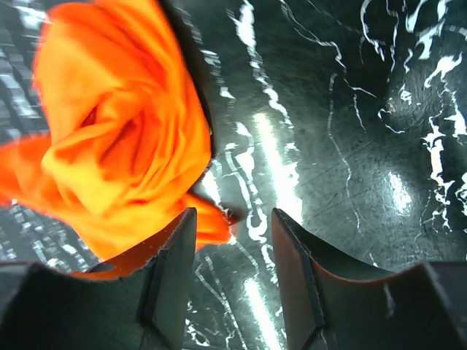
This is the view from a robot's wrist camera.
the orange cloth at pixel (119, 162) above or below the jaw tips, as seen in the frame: above
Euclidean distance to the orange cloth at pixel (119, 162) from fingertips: 13.4 centimeters
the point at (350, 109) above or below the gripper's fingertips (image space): above
